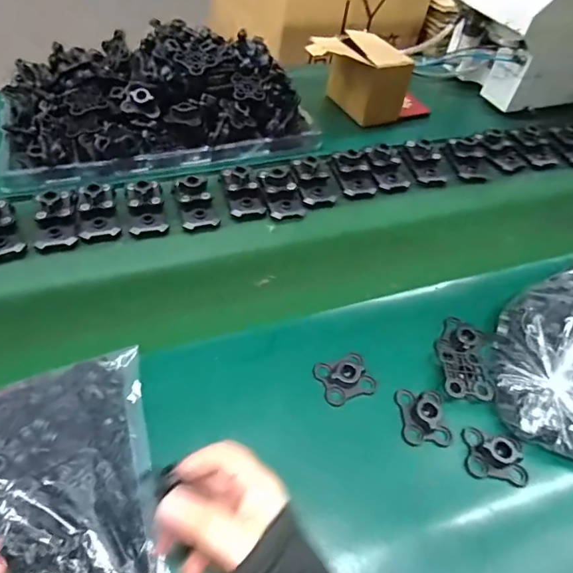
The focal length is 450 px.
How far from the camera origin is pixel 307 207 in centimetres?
67.7

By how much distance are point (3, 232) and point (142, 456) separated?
35.2 centimetres

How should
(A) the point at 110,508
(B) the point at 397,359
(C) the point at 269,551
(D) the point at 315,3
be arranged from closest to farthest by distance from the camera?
(C) the point at 269,551 < (A) the point at 110,508 < (B) the point at 397,359 < (D) the point at 315,3

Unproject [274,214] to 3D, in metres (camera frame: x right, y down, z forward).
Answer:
(-0.019, -0.106, 0.661)

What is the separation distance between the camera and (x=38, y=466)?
37.2 centimetres

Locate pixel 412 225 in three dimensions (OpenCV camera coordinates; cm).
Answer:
(18.8, -9.3, 69.2)

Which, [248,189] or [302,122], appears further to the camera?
[302,122]

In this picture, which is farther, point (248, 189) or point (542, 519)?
point (248, 189)

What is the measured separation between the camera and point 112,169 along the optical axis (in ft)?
2.23

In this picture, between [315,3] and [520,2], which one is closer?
[520,2]

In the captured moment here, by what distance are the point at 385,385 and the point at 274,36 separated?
813 millimetres

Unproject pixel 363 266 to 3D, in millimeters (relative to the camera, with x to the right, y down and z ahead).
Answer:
(104, -27, 627)

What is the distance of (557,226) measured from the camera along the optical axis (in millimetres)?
747

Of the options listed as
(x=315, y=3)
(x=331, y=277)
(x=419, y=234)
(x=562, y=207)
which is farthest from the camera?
(x=315, y=3)

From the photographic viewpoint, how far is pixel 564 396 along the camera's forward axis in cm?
48.1

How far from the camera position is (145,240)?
609 mm

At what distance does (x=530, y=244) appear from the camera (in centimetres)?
70.8

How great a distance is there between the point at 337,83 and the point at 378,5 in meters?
0.33

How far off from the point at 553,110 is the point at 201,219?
814mm

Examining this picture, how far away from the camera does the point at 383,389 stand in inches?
21.58

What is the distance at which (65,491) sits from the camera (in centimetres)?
35.8

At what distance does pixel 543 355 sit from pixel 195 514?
40.3 cm

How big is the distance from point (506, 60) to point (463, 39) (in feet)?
0.32
